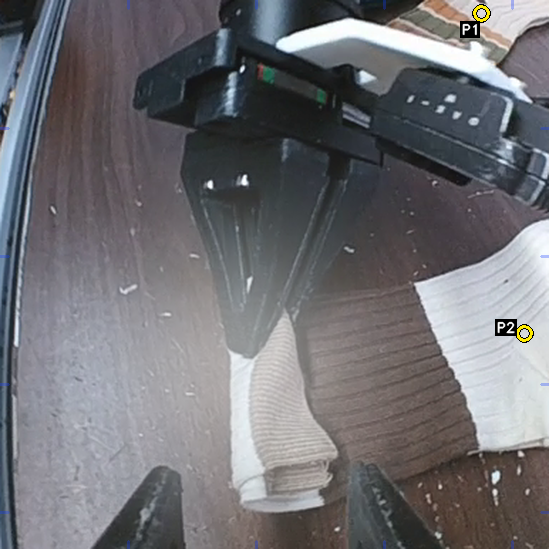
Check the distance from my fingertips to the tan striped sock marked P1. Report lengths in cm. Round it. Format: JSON {"result_cm": 41}
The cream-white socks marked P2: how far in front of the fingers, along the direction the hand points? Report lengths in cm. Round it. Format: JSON {"result_cm": 9}
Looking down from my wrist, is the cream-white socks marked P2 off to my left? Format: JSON {"result": false}
